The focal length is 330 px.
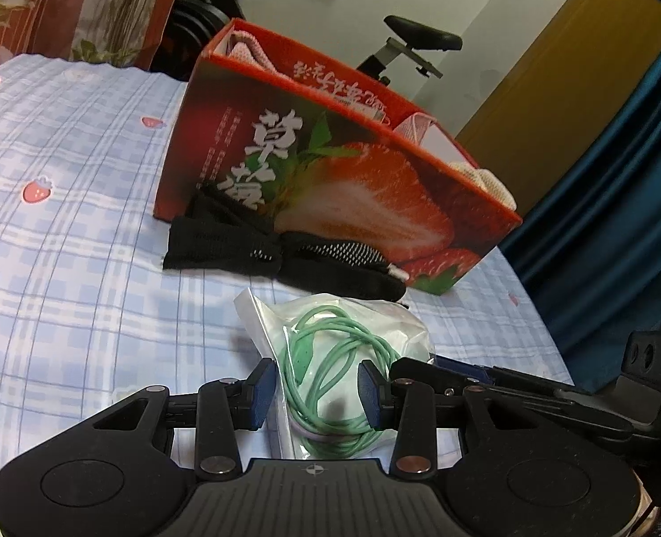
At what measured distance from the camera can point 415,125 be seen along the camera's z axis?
1.318ft

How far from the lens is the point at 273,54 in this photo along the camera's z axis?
0.329 meters

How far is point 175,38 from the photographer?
772 mm

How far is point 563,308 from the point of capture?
676mm

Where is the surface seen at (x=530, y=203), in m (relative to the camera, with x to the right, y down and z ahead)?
(0.569, -0.192, 0.813)

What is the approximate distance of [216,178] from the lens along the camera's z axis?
0.677 feet

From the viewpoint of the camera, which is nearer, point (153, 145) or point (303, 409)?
point (303, 409)

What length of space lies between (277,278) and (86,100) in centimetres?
31.0

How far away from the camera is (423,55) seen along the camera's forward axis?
1.075 meters

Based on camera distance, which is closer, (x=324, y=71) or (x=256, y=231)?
(x=256, y=231)

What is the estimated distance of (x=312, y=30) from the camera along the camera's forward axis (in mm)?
1020

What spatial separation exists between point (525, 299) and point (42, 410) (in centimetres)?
63.9

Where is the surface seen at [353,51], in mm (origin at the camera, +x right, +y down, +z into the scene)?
(95, -837, 1081)

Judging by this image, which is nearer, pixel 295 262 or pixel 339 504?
pixel 339 504

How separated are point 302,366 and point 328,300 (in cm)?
4.6

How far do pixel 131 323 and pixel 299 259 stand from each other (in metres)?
0.120

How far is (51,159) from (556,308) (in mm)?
966

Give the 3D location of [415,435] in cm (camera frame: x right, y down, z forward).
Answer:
(2.1, 3.9, 7.0)

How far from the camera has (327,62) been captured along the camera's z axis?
349mm

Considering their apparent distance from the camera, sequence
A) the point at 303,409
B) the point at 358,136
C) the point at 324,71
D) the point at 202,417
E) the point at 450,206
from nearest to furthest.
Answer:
1. the point at 202,417
2. the point at 303,409
3. the point at 358,136
4. the point at 450,206
5. the point at 324,71

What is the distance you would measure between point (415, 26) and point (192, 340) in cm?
101.3

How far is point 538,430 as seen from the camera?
6.3 cm

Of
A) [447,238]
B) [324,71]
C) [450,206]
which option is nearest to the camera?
[450,206]
